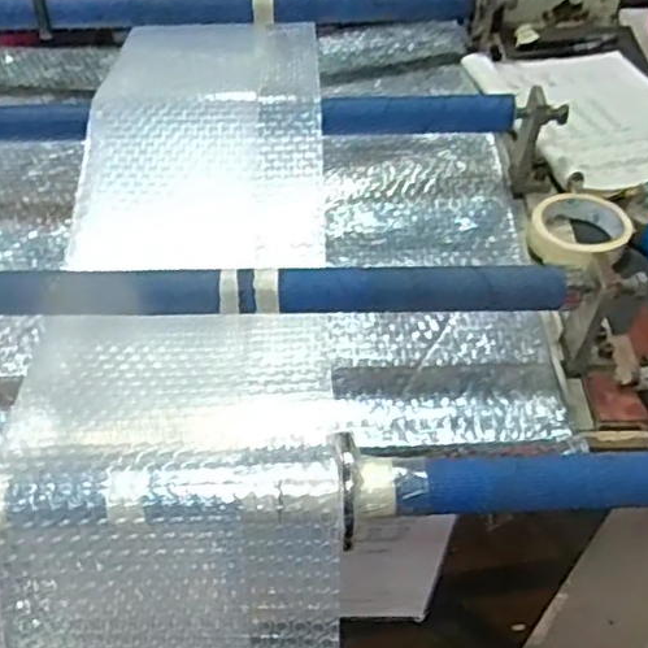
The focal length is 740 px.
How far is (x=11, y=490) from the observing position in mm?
451

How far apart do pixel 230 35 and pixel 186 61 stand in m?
0.104

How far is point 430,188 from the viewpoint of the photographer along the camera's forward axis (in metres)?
0.841

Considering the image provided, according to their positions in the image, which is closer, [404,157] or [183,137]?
[183,137]

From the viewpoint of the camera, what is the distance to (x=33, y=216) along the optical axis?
32.49 inches

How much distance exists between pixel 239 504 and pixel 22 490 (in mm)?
140

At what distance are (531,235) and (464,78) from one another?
0.287 meters

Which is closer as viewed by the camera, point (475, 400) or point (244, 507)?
point (244, 507)

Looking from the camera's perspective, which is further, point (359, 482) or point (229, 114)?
point (229, 114)

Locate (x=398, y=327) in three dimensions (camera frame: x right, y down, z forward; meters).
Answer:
(0.066, 0.007, 0.686)

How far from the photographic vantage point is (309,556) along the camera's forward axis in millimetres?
455

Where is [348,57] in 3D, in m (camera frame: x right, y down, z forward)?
(0.029, -0.352, 1.085)

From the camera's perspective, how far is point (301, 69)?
85.6cm

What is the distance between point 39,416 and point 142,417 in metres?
0.074

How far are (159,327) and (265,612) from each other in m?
0.250

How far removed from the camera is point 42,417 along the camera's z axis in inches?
19.76

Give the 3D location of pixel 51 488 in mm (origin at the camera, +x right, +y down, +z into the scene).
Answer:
(-175, 105, 450)

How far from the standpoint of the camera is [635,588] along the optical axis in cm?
85.2

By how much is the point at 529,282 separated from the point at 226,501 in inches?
11.75

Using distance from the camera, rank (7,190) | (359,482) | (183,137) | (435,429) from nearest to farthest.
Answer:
1. (359,482)
2. (435,429)
3. (183,137)
4. (7,190)

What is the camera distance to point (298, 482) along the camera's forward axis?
461mm

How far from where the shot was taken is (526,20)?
1148 millimetres

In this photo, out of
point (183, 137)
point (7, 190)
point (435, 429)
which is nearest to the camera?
point (435, 429)
